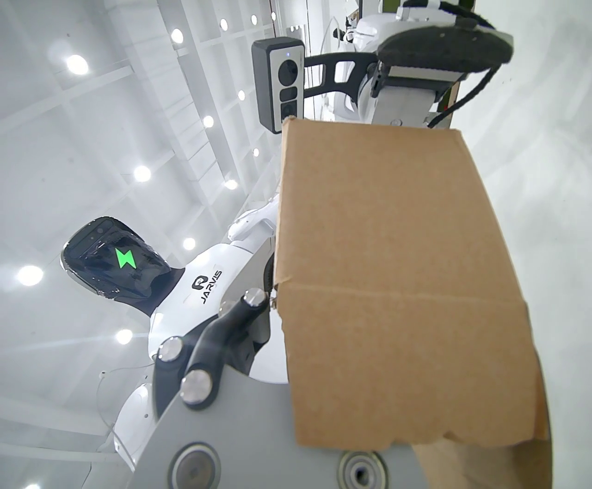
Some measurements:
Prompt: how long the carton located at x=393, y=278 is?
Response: ~10.8 centimetres

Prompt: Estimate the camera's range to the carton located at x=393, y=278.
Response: ~6.2 centimetres

